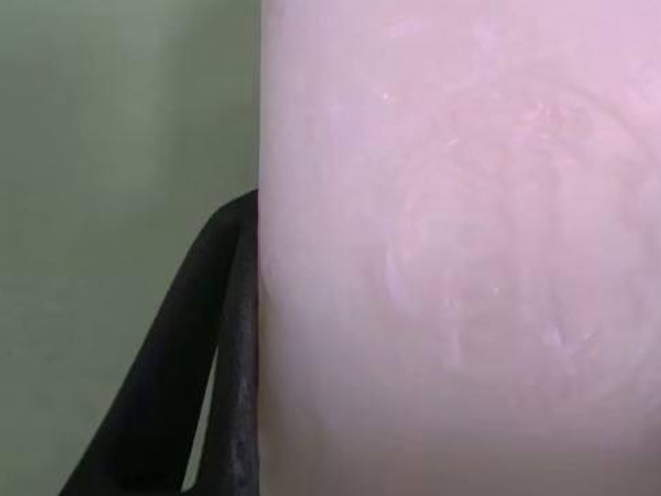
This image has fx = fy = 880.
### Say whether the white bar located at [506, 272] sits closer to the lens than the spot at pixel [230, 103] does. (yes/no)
Yes

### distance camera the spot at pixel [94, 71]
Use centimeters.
16.7 cm

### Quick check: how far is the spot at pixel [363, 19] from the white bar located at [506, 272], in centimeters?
3.7 cm

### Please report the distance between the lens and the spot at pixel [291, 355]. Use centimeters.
11.0 cm

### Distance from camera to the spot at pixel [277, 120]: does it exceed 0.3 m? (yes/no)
No

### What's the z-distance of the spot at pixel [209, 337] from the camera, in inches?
4.3 in

